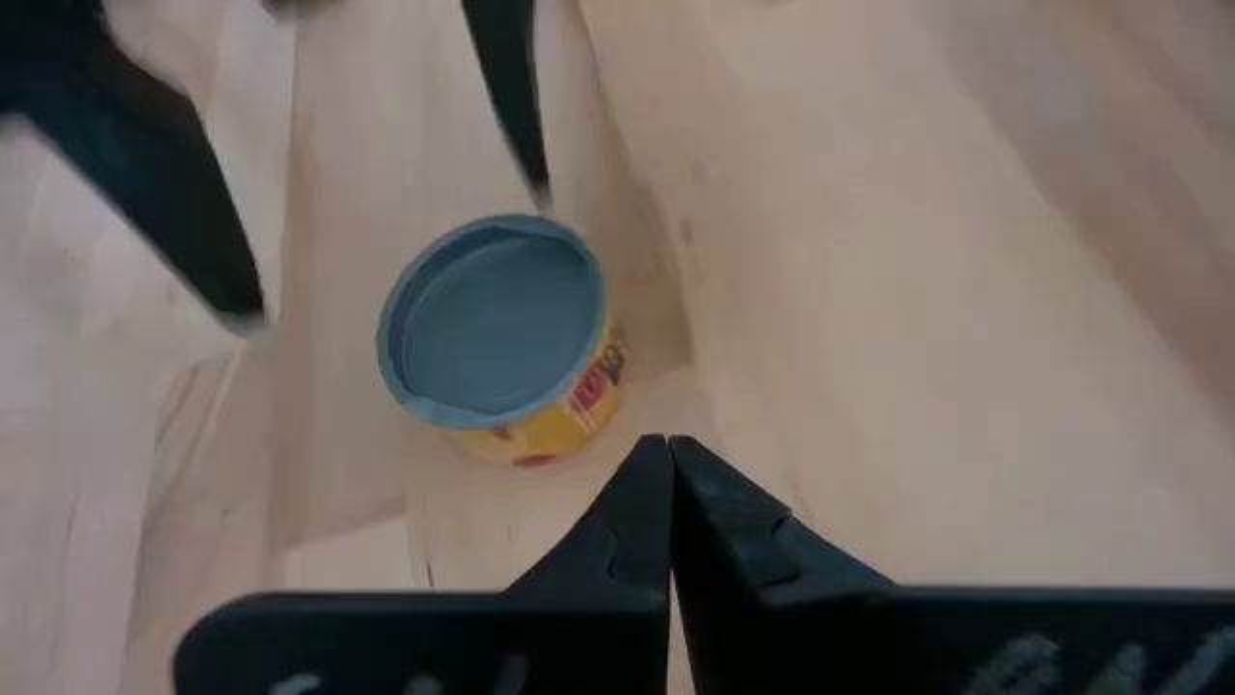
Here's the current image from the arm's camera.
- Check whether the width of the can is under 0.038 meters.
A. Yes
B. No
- B
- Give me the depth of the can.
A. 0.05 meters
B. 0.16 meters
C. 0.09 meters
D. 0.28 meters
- B
